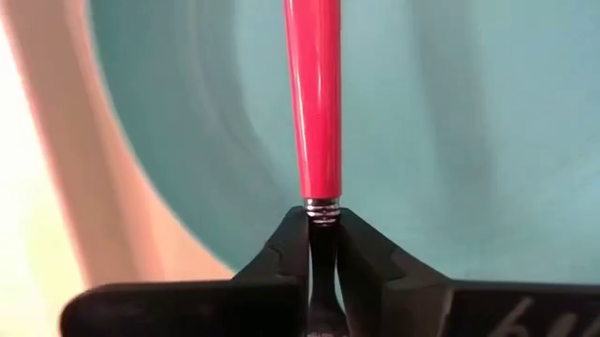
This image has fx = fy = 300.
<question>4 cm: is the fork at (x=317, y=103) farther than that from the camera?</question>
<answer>yes</answer>
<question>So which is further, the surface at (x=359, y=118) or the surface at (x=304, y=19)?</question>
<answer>surface at (x=359, y=118)</answer>
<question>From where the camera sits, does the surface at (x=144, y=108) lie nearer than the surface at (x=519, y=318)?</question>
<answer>no</answer>
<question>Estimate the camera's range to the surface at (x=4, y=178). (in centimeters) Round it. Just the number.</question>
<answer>18</answer>
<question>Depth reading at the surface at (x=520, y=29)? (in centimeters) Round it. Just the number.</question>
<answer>13</answer>
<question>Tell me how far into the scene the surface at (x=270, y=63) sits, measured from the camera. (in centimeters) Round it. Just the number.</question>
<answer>15</answer>
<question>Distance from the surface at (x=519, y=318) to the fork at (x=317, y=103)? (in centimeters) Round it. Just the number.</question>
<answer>6</answer>
